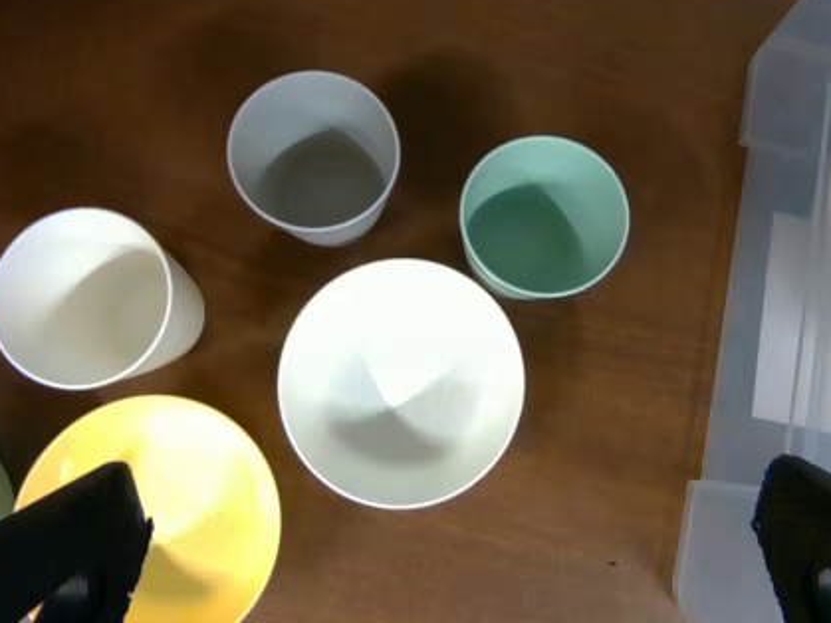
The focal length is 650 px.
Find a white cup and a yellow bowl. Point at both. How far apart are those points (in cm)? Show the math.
White cup: at (96, 304), depth: about 34.3 cm
Yellow bowl: at (193, 457), depth: about 34.0 cm
Offset across the image: about 9.7 cm
Depth offset = 34.3 - 34.0 = 0.3 cm
Total distance = sqrt(offset across the image^2 + depth offset^2) = sqrt(9.7^2 + 0.3^2) = 9.7 cm
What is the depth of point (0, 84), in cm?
37.4
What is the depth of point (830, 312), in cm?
25.0
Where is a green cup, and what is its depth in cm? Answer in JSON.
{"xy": [542, 199], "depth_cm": 36.5}
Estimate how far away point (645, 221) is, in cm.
38.9
